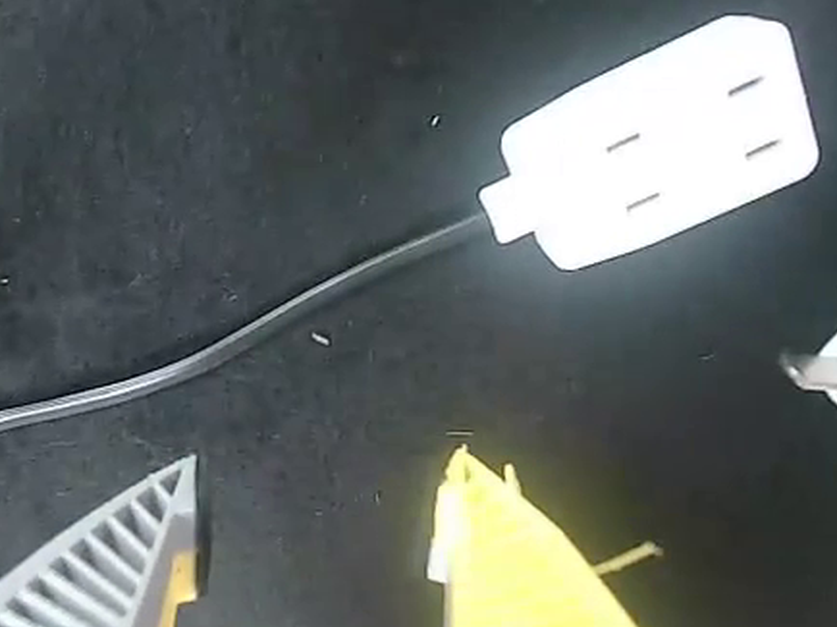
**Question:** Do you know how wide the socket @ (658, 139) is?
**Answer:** 3.2cm

